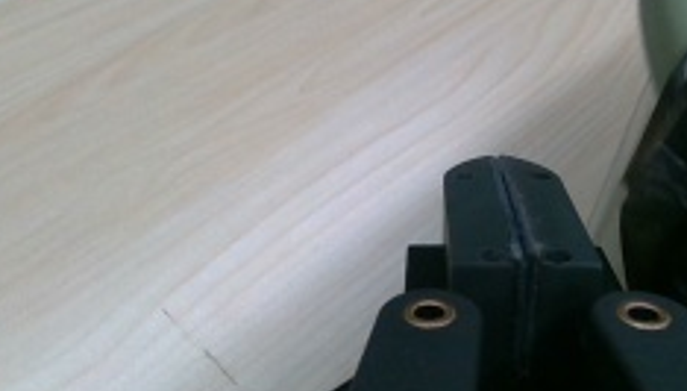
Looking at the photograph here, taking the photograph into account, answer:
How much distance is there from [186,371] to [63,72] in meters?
0.185

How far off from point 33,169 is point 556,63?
284 millimetres

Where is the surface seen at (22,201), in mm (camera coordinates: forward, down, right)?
(310, 2, -142)

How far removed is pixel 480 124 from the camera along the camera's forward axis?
0.341m

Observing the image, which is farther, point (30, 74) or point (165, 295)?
point (30, 74)

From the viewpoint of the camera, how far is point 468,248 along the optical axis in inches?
3.33

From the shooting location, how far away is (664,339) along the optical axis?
0.210 feet

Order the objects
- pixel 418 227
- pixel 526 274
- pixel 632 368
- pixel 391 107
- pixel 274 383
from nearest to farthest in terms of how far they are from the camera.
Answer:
1. pixel 632 368
2. pixel 526 274
3. pixel 274 383
4. pixel 418 227
5. pixel 391 107

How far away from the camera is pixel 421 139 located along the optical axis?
0.334 metres

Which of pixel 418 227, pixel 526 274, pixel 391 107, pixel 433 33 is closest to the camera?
pixel 526 274

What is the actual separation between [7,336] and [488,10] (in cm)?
31.0

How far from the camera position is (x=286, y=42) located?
14.79 inches

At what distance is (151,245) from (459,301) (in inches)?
9.56

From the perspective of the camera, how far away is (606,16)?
40.0 cm

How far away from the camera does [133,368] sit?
10.41 inches

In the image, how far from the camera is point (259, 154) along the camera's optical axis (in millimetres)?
327

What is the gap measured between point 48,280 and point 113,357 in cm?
4.7

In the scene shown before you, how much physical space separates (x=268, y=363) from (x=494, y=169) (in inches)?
6.84

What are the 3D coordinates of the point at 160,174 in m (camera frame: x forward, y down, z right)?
(0.319, -0.010, -0.085)

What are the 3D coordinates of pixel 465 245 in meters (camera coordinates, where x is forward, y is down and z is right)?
(0.085, 0.007, 0.017)

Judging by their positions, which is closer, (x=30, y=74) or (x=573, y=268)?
(x=573, y=268)

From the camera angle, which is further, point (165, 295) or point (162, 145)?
point (162, 145)

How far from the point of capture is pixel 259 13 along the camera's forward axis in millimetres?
390
